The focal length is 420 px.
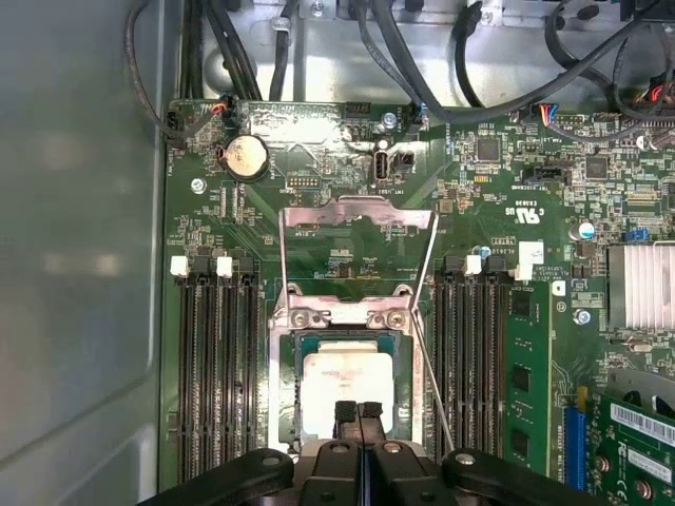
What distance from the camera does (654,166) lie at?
0.717 ft

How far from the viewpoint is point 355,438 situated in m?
0.126

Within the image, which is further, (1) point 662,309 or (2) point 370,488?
(1) point 662,309

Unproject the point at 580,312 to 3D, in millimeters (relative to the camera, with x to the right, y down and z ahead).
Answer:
(125, 28, 211)

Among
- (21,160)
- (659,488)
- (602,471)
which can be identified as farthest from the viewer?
(602,471)

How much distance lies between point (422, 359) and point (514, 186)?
0.101 m

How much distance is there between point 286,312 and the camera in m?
0.202

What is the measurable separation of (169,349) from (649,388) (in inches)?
8.29

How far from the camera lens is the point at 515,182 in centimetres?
21.5

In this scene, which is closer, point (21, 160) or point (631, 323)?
point (21, 160)

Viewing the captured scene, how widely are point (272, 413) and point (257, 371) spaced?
0.021m

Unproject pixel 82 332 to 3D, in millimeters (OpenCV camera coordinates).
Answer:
(-85, 25, 139)

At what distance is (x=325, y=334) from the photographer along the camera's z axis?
0.660ft

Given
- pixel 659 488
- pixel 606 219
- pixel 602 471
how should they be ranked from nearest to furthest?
pixel 659 488 → pixel 602 471 → pixel 606 219

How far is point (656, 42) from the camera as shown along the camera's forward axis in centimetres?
22.5

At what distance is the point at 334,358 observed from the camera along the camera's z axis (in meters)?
0.198

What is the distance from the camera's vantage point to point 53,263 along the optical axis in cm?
12.3

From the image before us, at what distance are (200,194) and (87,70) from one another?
0.076m

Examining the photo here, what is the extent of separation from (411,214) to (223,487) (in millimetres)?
150

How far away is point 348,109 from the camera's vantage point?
208 millimetres

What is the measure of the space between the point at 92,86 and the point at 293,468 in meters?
0.139

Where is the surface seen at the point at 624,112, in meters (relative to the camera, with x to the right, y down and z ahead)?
(0.146, -0.074, 0.209)
